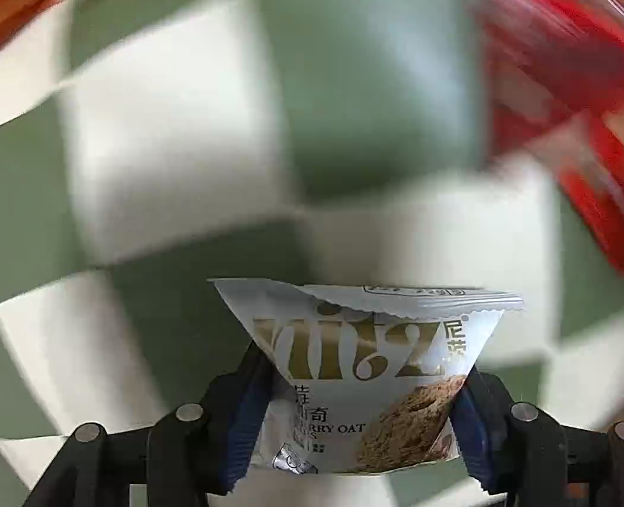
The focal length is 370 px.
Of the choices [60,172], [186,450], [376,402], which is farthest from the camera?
[60,172]

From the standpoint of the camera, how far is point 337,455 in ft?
0.294

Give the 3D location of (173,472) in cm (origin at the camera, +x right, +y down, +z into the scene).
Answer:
(-2.7, 4.1, 5.7)

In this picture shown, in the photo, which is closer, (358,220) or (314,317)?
(314,317)

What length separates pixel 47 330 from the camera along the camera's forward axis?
11.4 cm

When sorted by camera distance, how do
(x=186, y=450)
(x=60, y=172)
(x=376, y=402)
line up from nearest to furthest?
(x=186, y=450) < (x=376, y=402) < (x=60, y=172)

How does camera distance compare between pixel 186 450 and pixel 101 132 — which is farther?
pixel 101 132

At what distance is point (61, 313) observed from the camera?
11.4 cm

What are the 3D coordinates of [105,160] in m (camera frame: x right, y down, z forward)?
(-0.070, -0.030, 0.106)

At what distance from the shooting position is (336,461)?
0.090 m

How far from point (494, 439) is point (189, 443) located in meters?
0.065

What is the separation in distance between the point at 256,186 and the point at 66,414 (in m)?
0.127

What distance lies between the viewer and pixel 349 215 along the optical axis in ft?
0.358

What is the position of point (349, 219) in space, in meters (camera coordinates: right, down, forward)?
(0.011, -0.010, 0.109)

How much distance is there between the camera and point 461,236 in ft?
0.359

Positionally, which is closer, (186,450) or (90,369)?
(186,450)

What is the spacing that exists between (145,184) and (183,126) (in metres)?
0.022

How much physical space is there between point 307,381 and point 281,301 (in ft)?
0.069

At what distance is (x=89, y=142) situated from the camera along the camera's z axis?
0.105 meters

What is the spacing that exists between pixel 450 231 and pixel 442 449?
67mm

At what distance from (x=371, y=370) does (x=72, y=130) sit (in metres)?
0.123

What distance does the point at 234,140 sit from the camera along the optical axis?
106mm

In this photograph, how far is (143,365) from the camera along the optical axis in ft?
0.385
